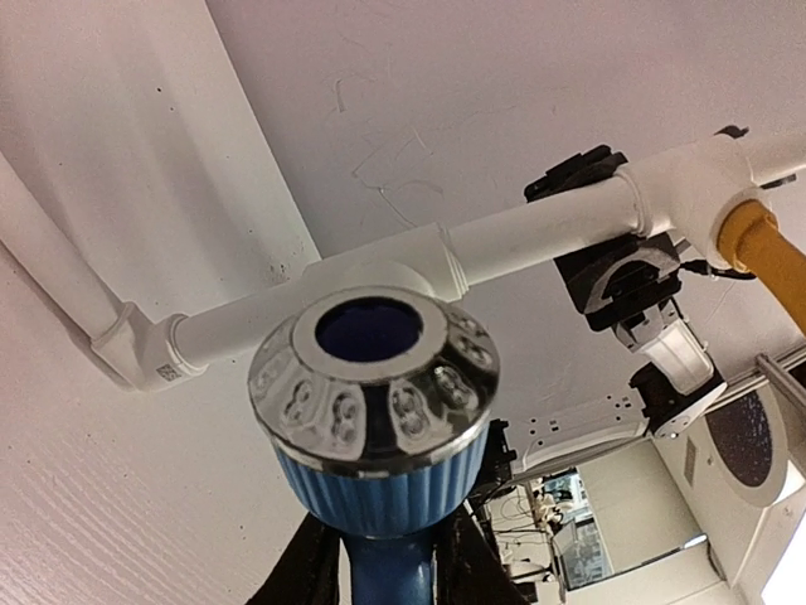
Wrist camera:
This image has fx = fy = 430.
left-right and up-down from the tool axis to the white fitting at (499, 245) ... right by 41 mm; up by 34 mm
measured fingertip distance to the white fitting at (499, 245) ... 108 mm
